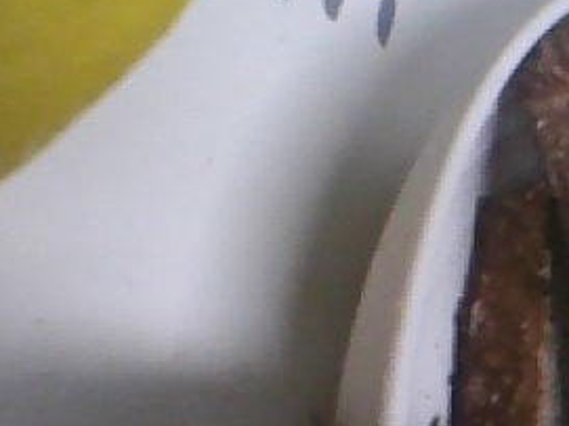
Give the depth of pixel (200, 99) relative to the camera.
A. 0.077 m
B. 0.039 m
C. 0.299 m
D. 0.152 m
D. 0.152 m
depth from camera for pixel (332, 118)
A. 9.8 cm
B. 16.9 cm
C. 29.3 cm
B. 16.9 cm
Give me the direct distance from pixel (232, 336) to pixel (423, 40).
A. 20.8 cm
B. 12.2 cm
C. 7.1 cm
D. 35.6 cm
C. 7.1 cm
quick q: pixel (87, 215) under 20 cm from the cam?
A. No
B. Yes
B. Yes
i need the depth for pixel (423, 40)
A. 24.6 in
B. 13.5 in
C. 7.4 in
C. 7.4 in
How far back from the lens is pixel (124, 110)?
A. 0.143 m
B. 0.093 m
A. 0.143 m
